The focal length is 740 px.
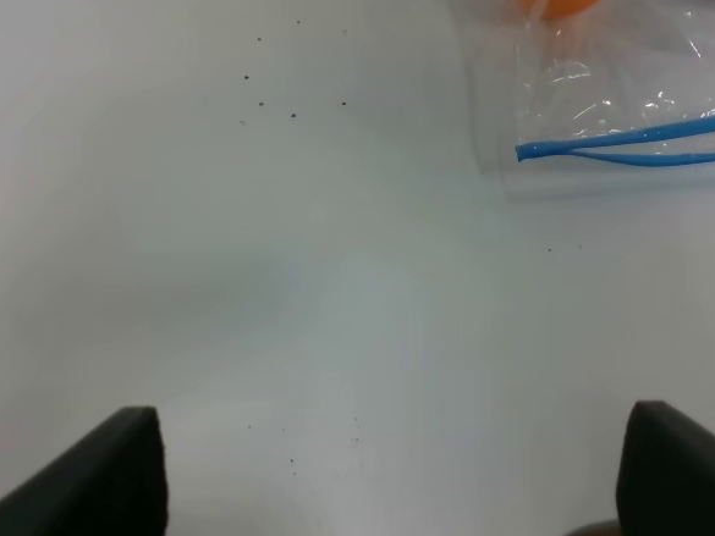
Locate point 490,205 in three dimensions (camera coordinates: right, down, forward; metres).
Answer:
(0.069, -0.032, 0.384)

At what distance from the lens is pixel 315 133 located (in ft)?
1.322

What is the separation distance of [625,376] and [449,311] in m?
0.085

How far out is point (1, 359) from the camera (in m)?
0.351

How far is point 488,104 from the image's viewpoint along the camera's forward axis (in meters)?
0.412

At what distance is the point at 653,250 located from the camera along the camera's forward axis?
367 millimetres

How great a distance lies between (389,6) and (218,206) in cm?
15.8

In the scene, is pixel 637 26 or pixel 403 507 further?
pixel 637 26

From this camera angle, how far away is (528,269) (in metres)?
0.365

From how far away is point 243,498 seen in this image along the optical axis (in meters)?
0.317

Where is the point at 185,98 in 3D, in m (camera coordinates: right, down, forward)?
(-0.095, -0.094, 0.413)

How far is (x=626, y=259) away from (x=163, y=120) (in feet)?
0.830

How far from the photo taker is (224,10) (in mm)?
434

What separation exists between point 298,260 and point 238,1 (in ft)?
0.555

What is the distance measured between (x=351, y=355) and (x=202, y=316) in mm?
75

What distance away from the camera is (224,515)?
1.033ft

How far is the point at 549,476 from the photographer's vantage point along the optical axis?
1.056 ft

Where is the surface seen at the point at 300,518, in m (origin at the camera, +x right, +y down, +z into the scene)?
(-0.024, 0.105, 0.314)

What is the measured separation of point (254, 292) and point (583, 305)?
158 mm
